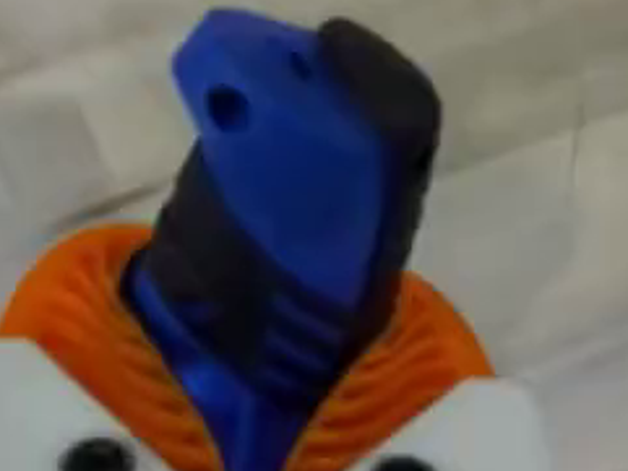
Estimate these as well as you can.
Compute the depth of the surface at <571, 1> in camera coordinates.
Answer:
Relative to the camera, the surface at <571, 1> sits at a depth of 41.5 centimeters.
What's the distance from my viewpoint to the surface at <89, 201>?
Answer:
The estimated depth of the surface at <89, 201> from the camera is 38.2 centimeters.
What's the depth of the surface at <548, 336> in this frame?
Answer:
The depth of the surface at <548, 336> is 41.6 centimeters.
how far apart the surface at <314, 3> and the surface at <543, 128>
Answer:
The surface at <314, 3> and the surface at <543, 128> are 11.1 centimeters apart.
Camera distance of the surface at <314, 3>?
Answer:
The picture puts the surface at <314, 3> at a depth of 39.6 centimeters.
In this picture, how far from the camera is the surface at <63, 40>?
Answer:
From the viewpoint of this photo, the surface at <63, 40> is 38.1 centimeters away.
